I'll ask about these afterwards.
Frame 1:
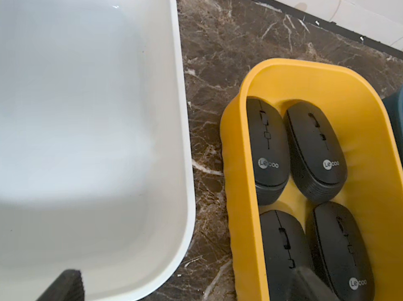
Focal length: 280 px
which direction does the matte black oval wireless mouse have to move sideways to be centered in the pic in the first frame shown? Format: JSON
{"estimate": "left"}
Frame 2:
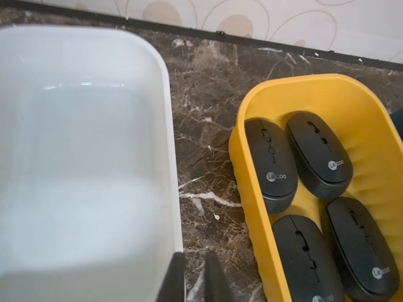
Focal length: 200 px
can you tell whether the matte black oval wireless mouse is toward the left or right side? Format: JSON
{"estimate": "right"}
